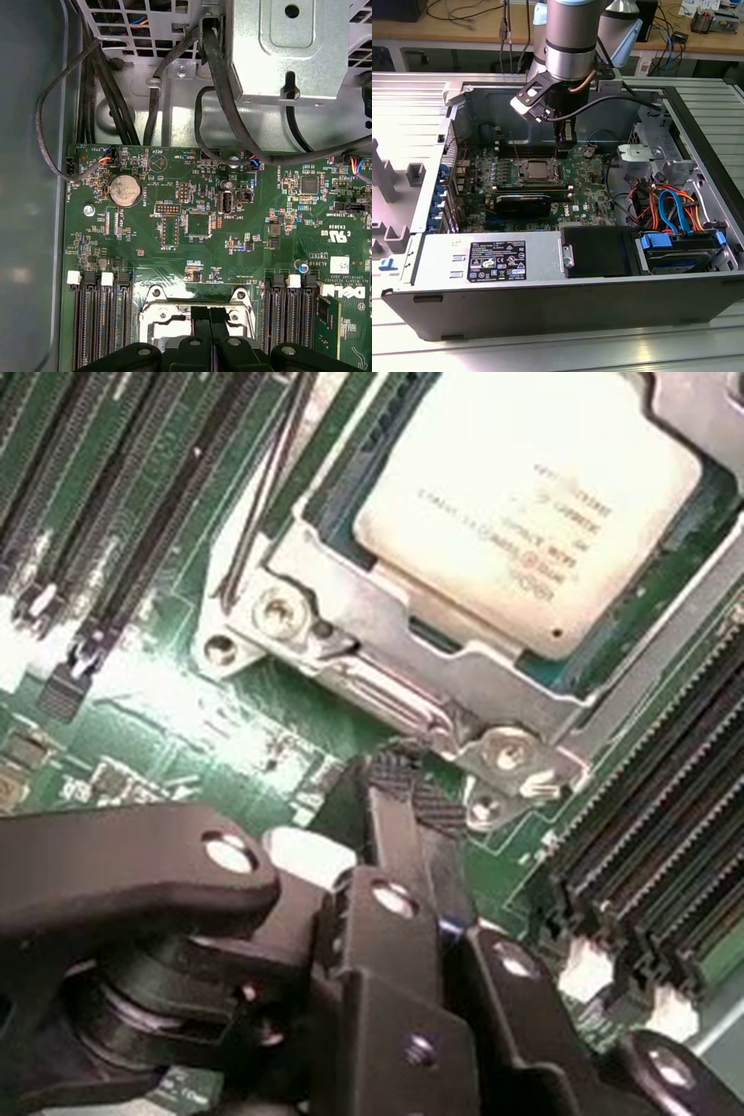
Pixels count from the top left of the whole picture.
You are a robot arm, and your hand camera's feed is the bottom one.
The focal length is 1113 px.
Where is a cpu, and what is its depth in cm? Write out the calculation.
Pixel: (532, 485)
Endpoints: (415, 411), (646, 564)
Apparent size = sqrt((646 - 415)^2 + (564 - 411)^2) = 277 px
Actual size: about 4.3 cm
Distance from the camera = focal length * actual size / apparent size = 1113 * 4.3 / 277 = 17.3 cm
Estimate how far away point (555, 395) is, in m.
0.16
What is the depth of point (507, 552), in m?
0.17
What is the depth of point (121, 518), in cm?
17.8
